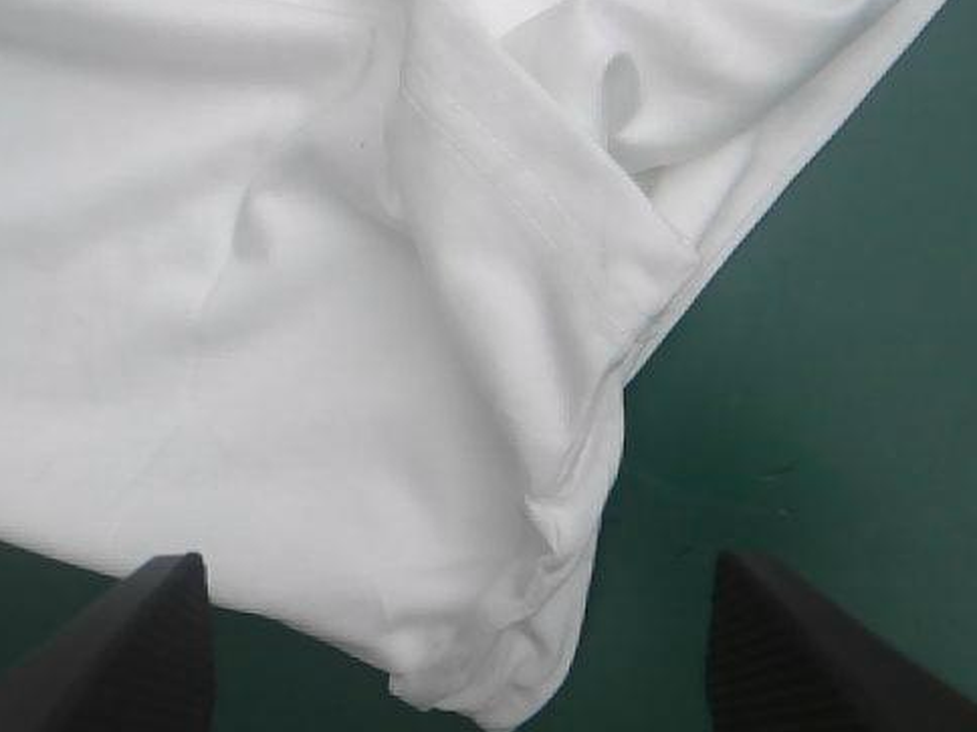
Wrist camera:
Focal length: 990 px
gap fingertips the T-shirt near (202, 269) (inches) = 7.3
